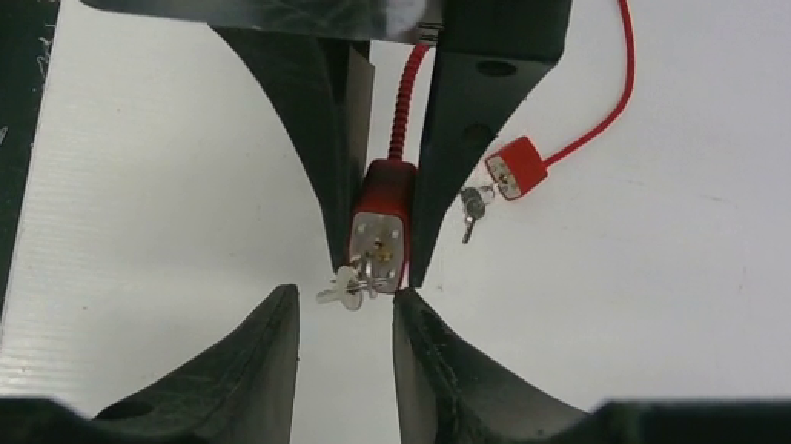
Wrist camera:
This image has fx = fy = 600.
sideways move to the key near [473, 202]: right 8.3 cm
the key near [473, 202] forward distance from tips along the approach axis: 18.7 cm
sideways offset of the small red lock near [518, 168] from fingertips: right 11.3 cm
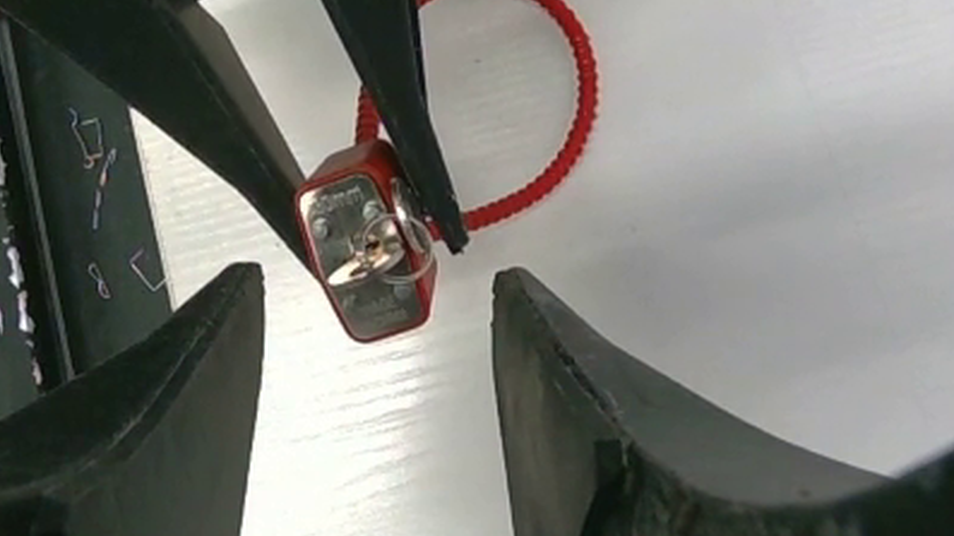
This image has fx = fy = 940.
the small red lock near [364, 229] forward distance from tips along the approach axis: 2.1 cm
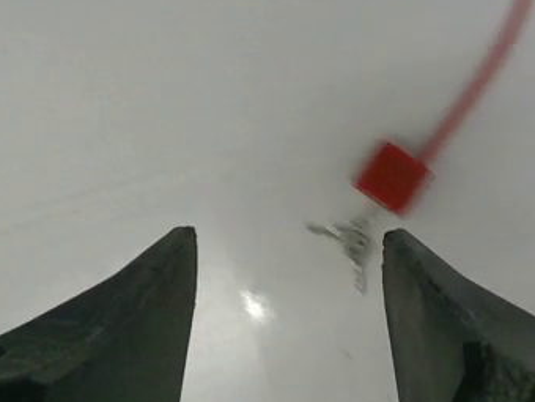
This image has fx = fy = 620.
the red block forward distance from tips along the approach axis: 13.2 cm
